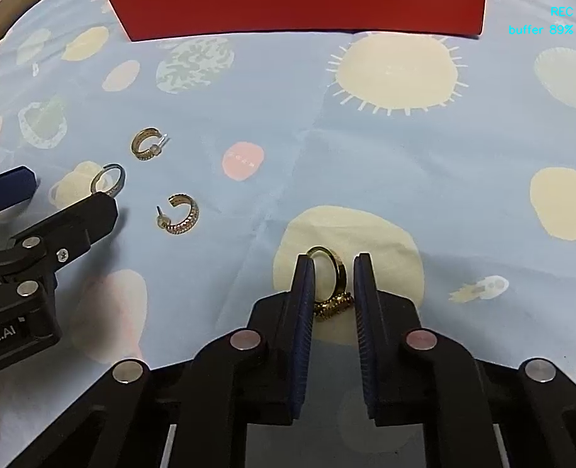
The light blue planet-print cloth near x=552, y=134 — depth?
13.4 cm
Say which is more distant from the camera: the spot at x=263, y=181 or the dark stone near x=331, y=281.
The spot at x=263, y=181
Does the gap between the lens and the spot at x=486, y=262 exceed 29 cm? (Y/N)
N
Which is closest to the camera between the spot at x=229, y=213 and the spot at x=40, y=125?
The spot at x=229, y=213
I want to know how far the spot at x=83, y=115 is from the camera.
21.2 cm
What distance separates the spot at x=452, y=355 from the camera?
7.0 cm
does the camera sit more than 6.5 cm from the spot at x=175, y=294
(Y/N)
Y
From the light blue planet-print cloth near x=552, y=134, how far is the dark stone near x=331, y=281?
11.4 cm
